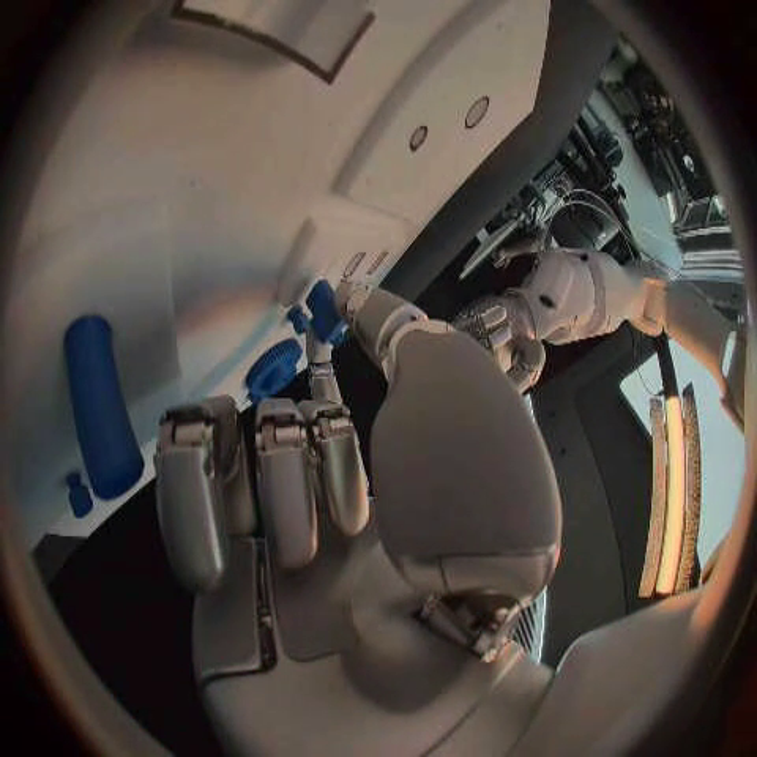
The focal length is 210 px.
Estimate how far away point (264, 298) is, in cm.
11.3
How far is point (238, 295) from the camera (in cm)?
9.1
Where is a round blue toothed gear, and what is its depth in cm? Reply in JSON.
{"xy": [275, 369], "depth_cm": 18.8}
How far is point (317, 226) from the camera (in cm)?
9.6
